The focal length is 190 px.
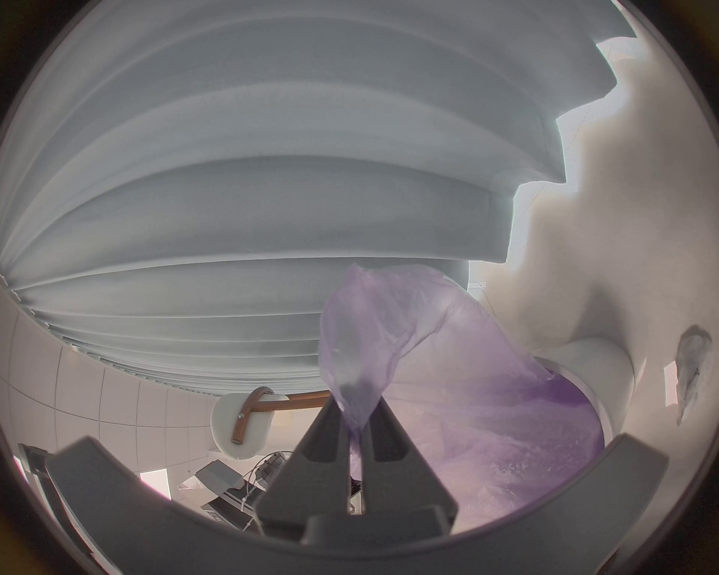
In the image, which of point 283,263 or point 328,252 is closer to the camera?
point 328,252

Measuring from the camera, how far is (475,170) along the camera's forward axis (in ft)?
0.93

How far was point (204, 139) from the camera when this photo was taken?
163 millimetres

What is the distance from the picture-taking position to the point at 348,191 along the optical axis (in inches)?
10.52

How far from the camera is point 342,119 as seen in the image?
184 millimetres

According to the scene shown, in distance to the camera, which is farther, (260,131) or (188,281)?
(188,281)

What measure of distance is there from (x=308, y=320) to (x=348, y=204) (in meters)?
0.39

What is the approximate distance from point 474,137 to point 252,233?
0.33 meters

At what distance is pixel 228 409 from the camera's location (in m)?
0.42

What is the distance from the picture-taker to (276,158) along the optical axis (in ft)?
0.75

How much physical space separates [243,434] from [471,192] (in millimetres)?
725

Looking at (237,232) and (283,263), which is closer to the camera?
(237,232)

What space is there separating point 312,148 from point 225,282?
335 millimetres

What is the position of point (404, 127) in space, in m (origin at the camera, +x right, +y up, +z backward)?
(0.057, 0.199, -0.199)

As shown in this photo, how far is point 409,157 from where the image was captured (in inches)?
10.20

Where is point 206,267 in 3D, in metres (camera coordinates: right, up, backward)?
(-0.340, 0.044, -0.366)

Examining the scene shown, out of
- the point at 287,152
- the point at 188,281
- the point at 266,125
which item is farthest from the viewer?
the point at 188,281

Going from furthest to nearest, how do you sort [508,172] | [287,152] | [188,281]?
[188,281] > [508,172] > [287,152]

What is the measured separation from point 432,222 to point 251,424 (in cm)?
61.3

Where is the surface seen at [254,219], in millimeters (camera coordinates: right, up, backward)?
(-148, 95, -248)

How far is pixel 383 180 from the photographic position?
0.896 ft

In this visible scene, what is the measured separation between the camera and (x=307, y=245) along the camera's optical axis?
27.1 centimetres

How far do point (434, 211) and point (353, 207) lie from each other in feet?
0.46
